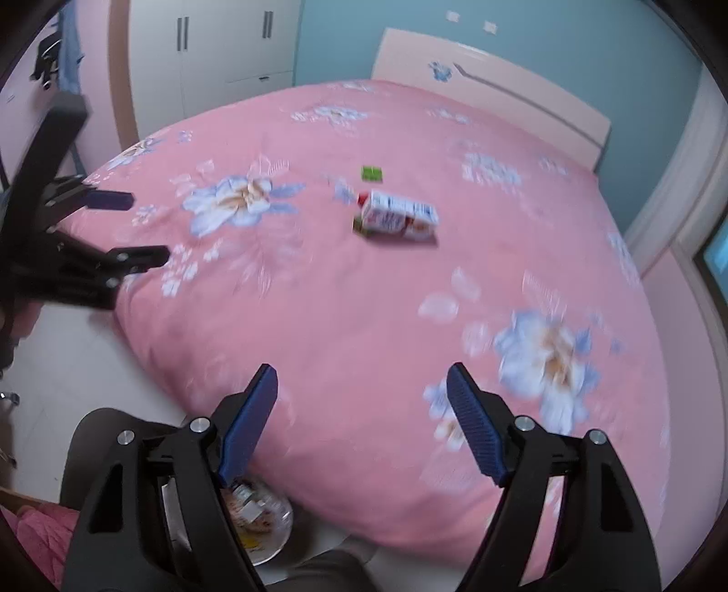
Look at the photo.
what's the gap in depth from the surface at (442, 313) to the surface at (479, 240)
(A) 2.4 inches
(B) 4.8 inches
(B) 4.8 inches
how far is it the surface at (563, 147) to the surface at (442, 313)
(A) 162.0 inches
(B) 75.2 inches
(B) 75.2 inches
Tell me how far into the scene the surface at (298, 333) sits, measured from the camera.
(A) 12.4 inches
(B) 6.2 inches
(A) 12.4 inches
